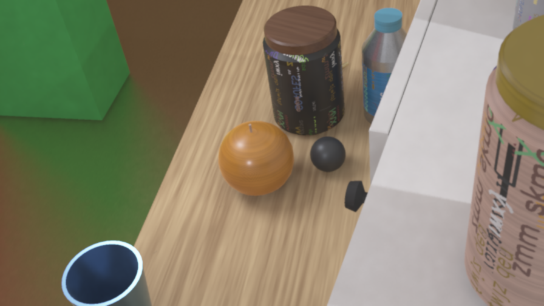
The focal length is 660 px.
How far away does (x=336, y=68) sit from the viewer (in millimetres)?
739

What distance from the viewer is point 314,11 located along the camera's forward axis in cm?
74.3

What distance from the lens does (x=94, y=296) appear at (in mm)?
597

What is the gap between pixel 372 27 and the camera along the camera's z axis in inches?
37.07

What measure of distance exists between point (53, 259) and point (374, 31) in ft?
3.48

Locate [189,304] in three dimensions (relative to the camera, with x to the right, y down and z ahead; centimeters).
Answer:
(-7.9, 14.6, 63.4)

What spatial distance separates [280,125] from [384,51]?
158 mm

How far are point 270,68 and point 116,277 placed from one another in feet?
0.94

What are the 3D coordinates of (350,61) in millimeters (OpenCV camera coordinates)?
(106, -124, 889)

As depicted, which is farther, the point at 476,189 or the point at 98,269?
the point at 98,269

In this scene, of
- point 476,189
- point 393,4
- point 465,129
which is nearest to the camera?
point 476,189

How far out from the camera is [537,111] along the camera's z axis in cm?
25.7

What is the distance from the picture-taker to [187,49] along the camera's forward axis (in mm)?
2070

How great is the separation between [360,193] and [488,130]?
27.4 cm

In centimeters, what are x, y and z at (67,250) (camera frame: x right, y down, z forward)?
(-47.3, 22.5, 152.0)

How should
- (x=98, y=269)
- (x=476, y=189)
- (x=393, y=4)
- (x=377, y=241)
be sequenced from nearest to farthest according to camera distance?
(x=476, y=189), (x=377, y=241), (x=98, y=269), (x=393, y=4)

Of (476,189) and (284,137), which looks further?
(284,137)

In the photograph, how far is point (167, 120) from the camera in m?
1.82

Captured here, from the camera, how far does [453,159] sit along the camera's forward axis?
0.44m

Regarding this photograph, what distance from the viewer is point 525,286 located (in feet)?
1.04

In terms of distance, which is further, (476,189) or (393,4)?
(393,4)

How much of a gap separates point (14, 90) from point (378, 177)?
63.99 inches

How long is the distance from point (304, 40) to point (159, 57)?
4.648 ft
